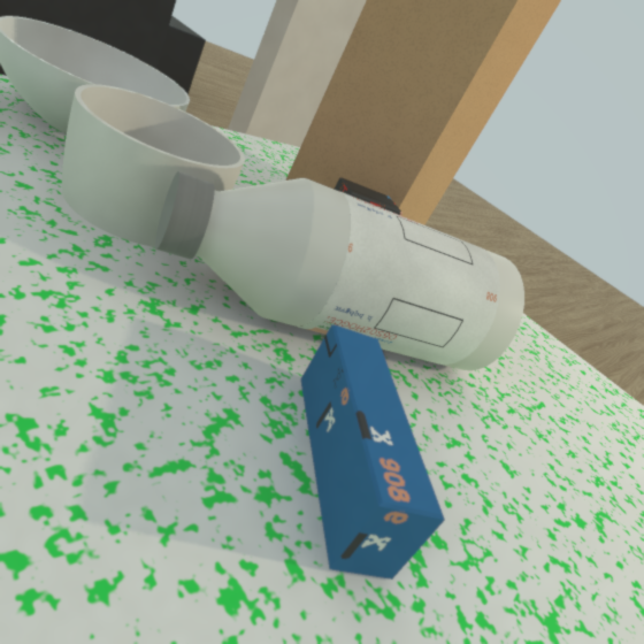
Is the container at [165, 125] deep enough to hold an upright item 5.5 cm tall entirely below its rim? no
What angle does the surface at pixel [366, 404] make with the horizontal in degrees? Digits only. 0
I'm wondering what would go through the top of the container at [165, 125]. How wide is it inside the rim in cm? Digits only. 7.0
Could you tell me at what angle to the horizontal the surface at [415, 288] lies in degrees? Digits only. 63
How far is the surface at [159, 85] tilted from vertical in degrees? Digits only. 11
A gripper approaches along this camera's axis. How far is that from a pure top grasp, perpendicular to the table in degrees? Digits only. 63
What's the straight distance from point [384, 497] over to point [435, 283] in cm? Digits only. 11.0
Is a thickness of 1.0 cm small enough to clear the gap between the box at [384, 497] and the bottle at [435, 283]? yes
